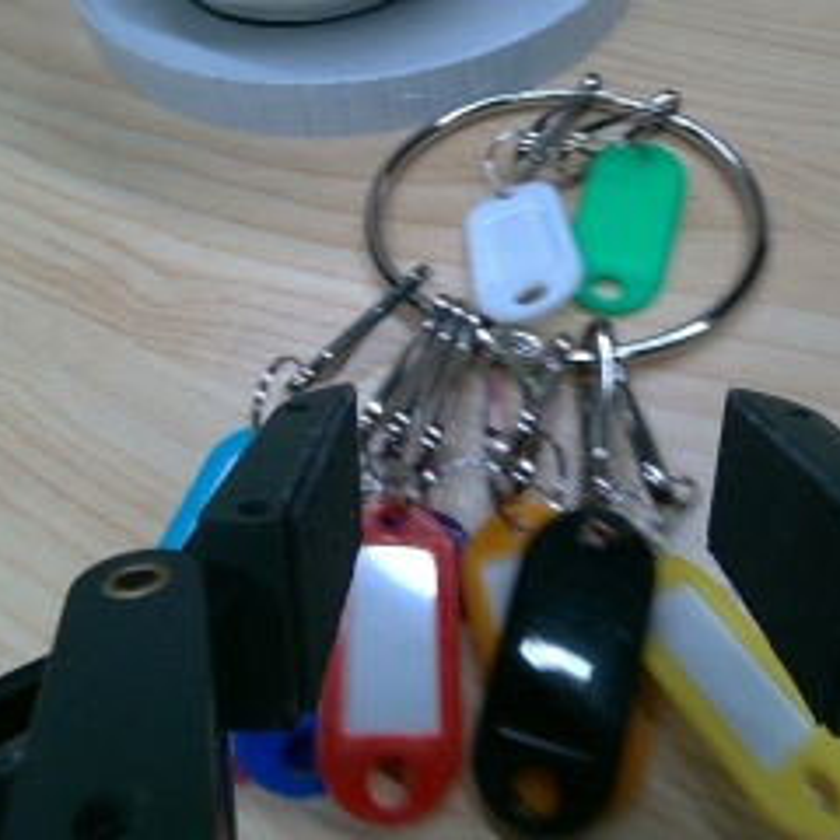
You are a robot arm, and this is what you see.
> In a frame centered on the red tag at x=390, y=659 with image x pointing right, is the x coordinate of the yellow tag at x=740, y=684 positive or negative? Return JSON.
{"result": "positive"}
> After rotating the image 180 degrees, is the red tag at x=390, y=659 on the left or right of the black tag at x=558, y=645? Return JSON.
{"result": "right"}
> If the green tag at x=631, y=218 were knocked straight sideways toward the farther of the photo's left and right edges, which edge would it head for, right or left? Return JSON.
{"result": "left"}
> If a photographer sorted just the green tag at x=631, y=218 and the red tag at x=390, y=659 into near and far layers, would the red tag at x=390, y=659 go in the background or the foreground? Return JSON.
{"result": "the foreground"}
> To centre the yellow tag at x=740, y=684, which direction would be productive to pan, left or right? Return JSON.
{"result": "right"}
